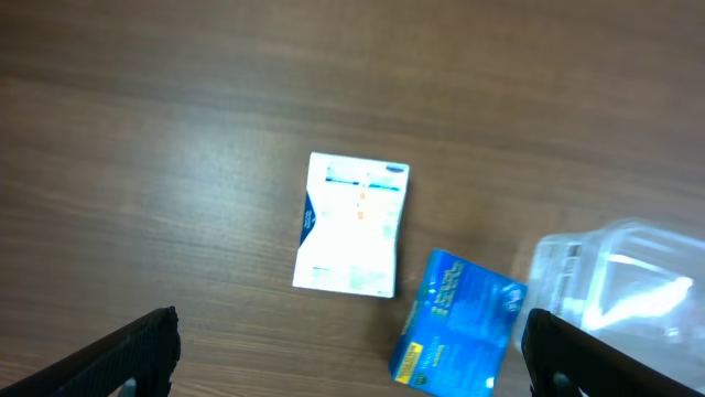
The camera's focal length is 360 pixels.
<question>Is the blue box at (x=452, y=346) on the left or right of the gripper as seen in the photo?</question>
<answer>Right</answer>
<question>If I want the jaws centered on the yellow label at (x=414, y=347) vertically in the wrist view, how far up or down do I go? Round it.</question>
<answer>Down by 16 cm</answer>
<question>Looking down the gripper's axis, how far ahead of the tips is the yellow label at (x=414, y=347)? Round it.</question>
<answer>13 cm</answer>
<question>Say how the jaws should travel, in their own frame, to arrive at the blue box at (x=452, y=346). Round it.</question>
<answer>Right by 8 cm, then down by 16 cm, then forward by 13 cm</answer>
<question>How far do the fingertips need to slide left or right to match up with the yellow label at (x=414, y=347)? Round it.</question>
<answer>Right by 5 cm</answer>
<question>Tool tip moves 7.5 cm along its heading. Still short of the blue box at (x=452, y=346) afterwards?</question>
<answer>Yes</answer>
